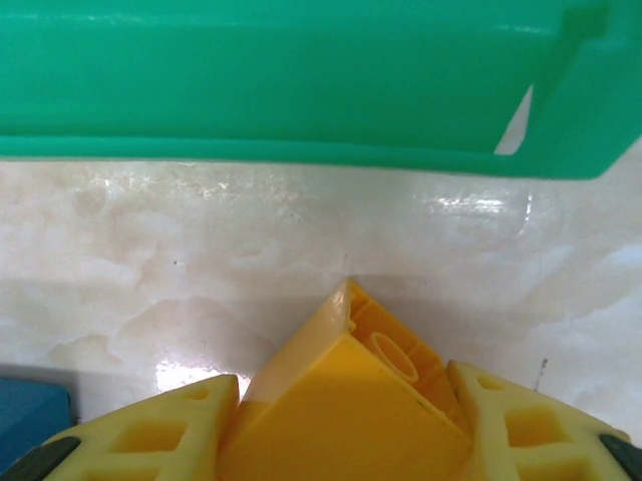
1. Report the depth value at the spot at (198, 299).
roughly 4.1 inches
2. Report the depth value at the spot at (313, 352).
roughly 2.8 inches
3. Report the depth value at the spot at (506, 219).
roughly 3.6 inches
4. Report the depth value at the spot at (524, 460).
roughly 2.3 inches
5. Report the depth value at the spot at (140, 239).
roughly 4.0 inches
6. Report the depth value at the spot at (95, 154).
roughly 2.6 inches
